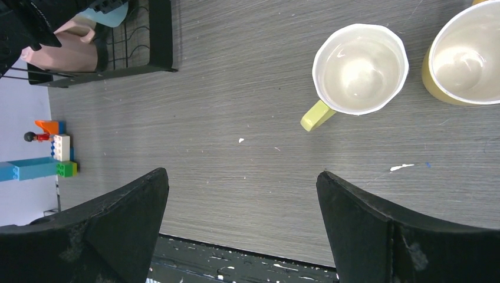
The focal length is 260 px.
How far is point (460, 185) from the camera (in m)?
0.296
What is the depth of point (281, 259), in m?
0.412
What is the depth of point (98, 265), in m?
0.079
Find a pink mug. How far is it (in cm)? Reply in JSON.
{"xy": [72, 58], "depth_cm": 49.3}
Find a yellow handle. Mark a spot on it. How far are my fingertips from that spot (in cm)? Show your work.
Where the fingertips would meet: at (241, 175), depth ≈ 14.9 cm
Yellow handle: at (320, 113), depth ≈ 26.6 cm
Forward = object depth − fingertip depth = 26.6 − 14.9 = 11.7 cm
Right of the fingertips ≈ 8.0 cm
Down from the fingertips ≈ -5.1 cm
Total distance = √(forward² + right² + down²) = √(11.7² + 8.0² + (-5.1)²) = 15.1 cm
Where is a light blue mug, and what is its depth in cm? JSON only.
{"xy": [118, 15], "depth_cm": 47.6}
